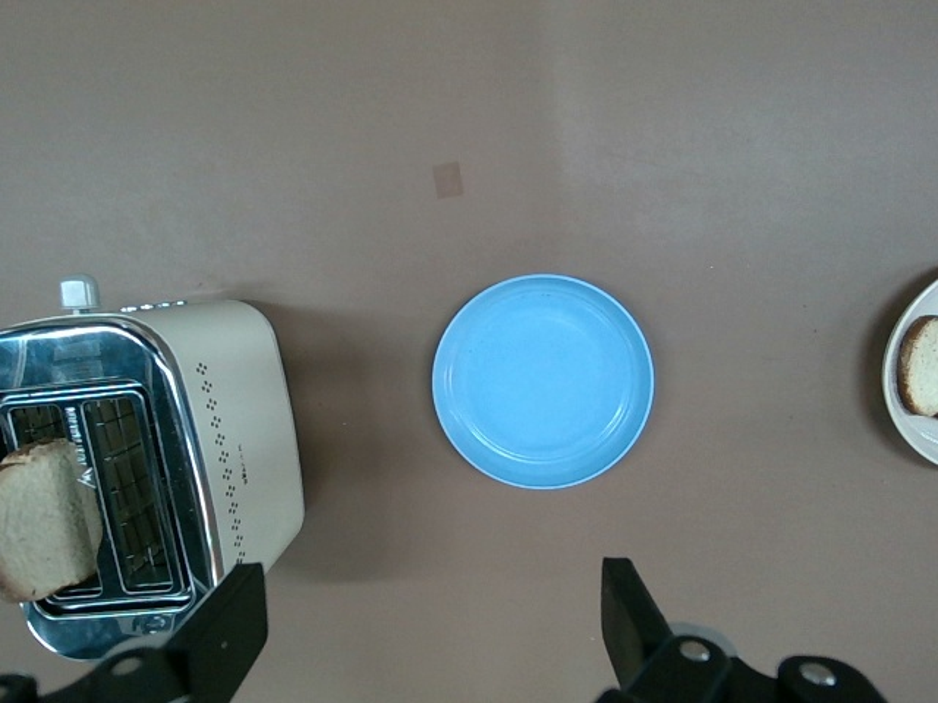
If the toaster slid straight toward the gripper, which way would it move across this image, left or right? right
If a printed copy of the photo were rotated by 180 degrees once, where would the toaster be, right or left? right
